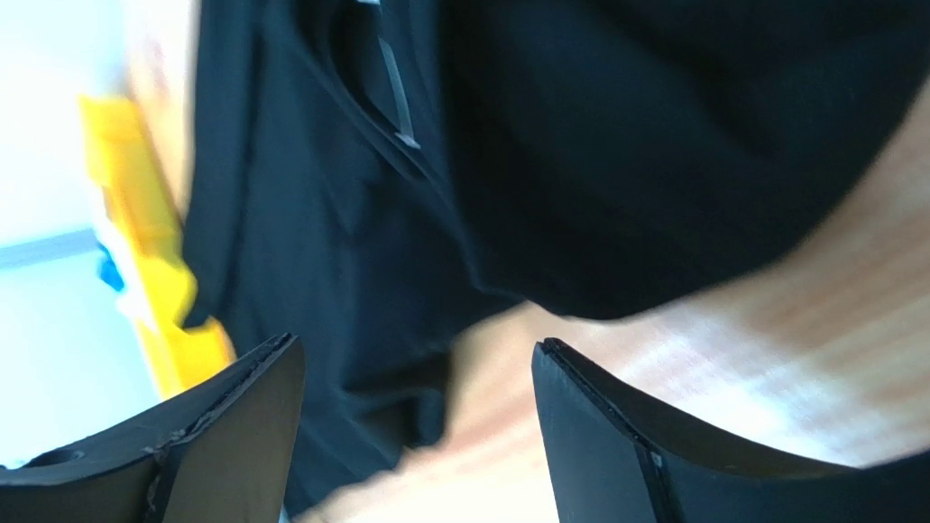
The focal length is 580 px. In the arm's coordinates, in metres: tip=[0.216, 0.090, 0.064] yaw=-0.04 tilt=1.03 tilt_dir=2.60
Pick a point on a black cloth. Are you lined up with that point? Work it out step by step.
Black cloth: pixel (567, 135)
Where the gripper would land if lowered vertically: (565, 296)
Error right in the image ≈ 0.004 m
Error up in the image ≈ 0.050 m
Image right, in the arm's axes = (cos(yaw), sin(yaw)) = (cos(-0.04), sin(-0.04)) = (0.999, -0.040)
Image up, in the arm's axes = (-sin(yaw), cos(yaw)) = (0.040, 0.999)
Move = error right × image right + error up × image up = 0.004 × (0.999, -0.040) + 0.050 × (0.040, 0.999) = (0.006, 0.050) m
Goal = tip + move = (0.216, 0.090) + (0.006, 0.050) = (0.222, 0.140) m
Distance to move = √(0.006² + 0.050²) = 0.050 m
Lined up (within 0.02 m)? 0.050 ≥ 0.02, so no
